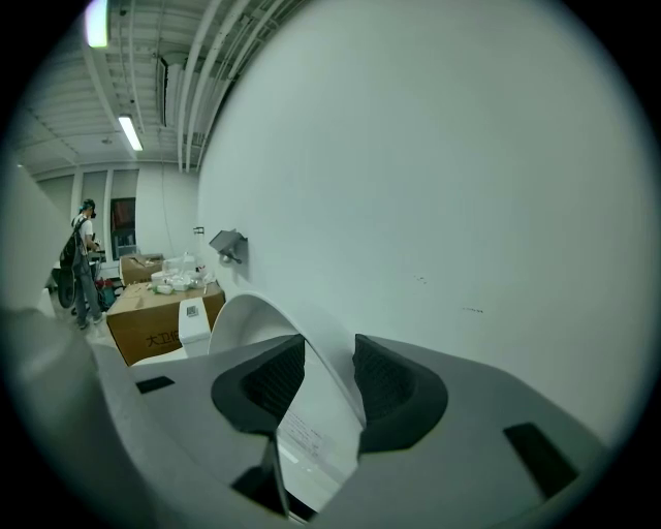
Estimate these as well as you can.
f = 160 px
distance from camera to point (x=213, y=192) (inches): 41.4
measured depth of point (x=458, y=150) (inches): 4.9
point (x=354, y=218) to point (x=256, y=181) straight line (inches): 15.8
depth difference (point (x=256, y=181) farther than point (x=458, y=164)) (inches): 12.5
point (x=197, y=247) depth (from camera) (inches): 98.8
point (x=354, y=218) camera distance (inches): 9.0
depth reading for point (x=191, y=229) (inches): 105.1
